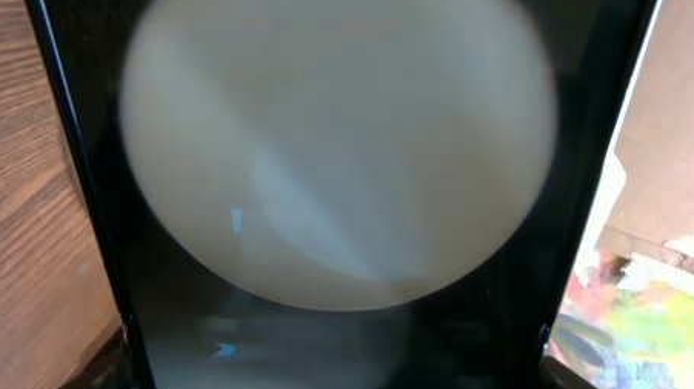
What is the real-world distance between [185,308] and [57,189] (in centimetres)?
24.2

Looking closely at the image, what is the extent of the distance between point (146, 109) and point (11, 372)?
31.6 centimetres

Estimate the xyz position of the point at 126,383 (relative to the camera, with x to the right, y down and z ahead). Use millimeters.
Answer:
(-36, 31, 81)

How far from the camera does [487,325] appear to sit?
78 millimetres

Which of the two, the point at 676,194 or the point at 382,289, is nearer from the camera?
the point at 382,289

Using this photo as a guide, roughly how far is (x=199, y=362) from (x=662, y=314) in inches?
45.45

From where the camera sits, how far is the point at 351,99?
6.2cm

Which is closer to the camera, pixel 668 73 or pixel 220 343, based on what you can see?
pixel 220 343

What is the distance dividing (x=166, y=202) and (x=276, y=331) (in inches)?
1.09

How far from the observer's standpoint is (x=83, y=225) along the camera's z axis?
31.6 centimetres

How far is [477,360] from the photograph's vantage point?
8.2 centimetres

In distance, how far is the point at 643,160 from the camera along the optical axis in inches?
33.87

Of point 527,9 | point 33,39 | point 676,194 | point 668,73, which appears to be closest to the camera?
point 527,9

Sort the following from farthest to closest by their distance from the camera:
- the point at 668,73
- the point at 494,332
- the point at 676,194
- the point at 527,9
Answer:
the point at 676,194
the point at 668,73
the point at 494,332
the point at 527,9

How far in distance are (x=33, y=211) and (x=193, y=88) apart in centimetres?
24.9

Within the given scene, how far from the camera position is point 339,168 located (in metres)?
0.066

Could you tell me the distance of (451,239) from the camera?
0.071 metres

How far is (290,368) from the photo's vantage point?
0.278 ft

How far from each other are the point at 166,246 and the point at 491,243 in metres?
0.047

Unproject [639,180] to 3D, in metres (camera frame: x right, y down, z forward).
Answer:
(0.514, -0.024, 0.880)

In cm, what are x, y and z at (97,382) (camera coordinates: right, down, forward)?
(-3.8, 2.8, 7.5)

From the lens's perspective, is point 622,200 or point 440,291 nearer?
point 440,291

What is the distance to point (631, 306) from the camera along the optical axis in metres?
1.014
